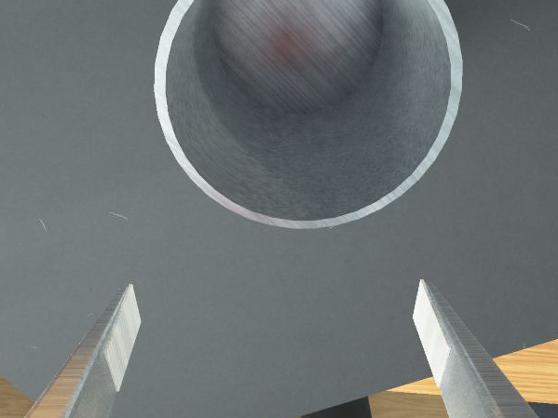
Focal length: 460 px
camera to the mug at (x=307, y=93) distance pls
Tell me briefly.
Answer:
Looks like 22.6 cm.
Checking: how far is the spot at (x=107, y=184) from my camera right now? Tell me briefly.
Answer:
Roughly 25.8 cm.
I want to know how far the spot at (x=479, y=16) is from the camera. Tell me briefly.
Answer:
21.0 cm from the camera.
